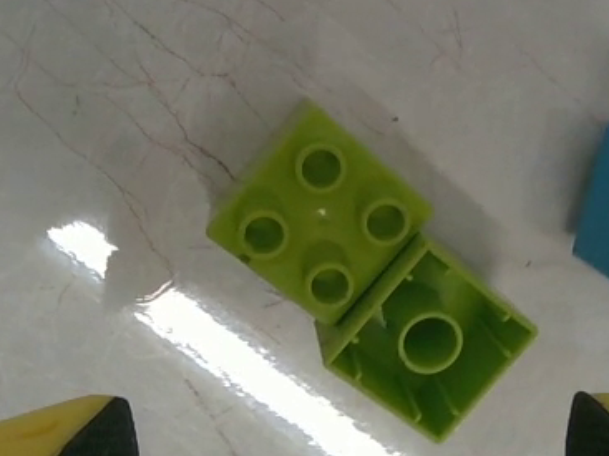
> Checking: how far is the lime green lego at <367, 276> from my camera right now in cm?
The estimated depth of the lime green lego at <367, 276> from the camera is 12.6 cm.
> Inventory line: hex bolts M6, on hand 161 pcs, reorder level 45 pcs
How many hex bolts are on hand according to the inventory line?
161 pcs
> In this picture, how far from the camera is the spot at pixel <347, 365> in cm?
In camera coordinates, the spot at pixel <347, 365> has a depth of 13.0 cm.
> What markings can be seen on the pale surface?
Thin reddish-brown veins
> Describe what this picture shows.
Two lime green toy bricks, one stud side up and one hollow side up, lie touching on a shiny, pale, veined surface, with part of a blue object at the right edge.
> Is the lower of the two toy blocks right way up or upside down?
Upside down
